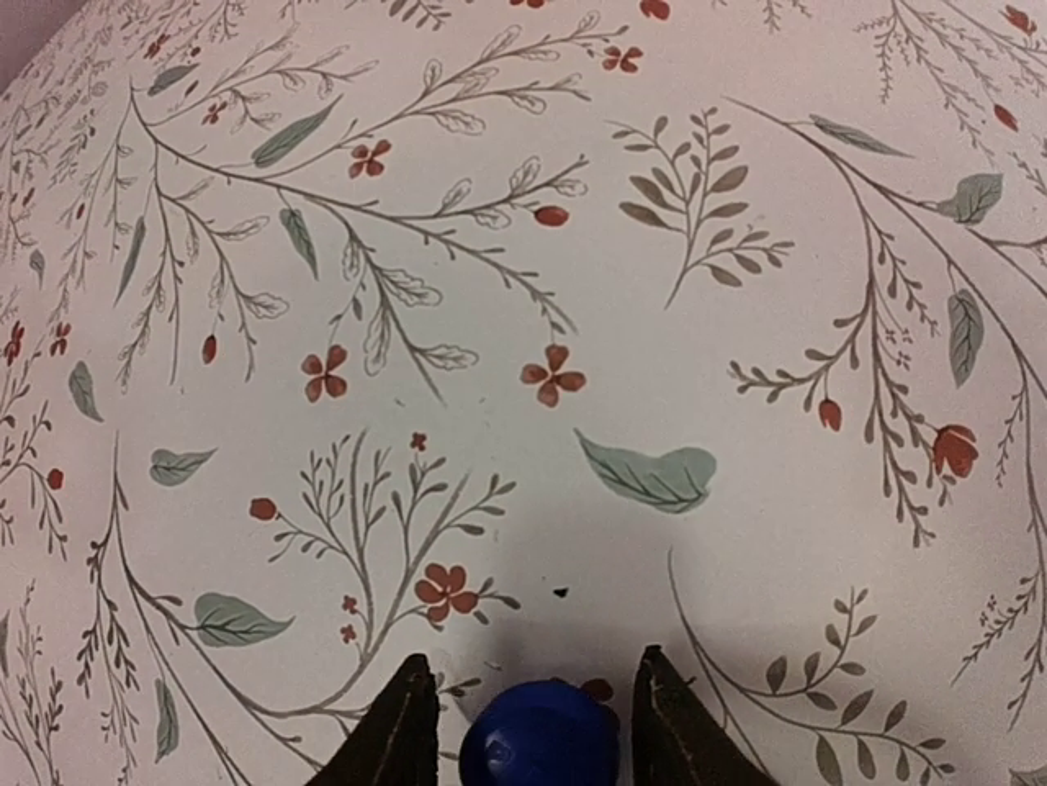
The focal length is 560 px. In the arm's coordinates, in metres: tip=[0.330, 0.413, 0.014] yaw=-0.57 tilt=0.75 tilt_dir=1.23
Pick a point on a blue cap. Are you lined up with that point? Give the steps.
Blue cap: at (543, 736)
Spot straight below the gripper: (536, 672)
Error right in the image ≈ 0.003 m
Error up in the image ≈ -0.010 m
Image right, in the arm's axes = (cos(yaw), sin(yaw)) = (cos(-0.57), sin(-0.57)) = (0.842, -0.540)
Image up, in the arm's axes = (-sin(yaw), cos(yaw)) = (0.540, 0.842)
Move = error right × image right + error up × image up = 0.003 × (0.842, -0.540) + (-0.010) × (0.540, 0.842) = (-0.003, -0.010) m
Goal = tip + move = (0.330, 0.413) + (-0.003, -0.010) = (0.327, 0.403) m
Length of the move = √((-0.003)² + (-0.010)²) = 0.010 m
Lined up (within 0.02 m)? 0.010 < 0.02, so yes
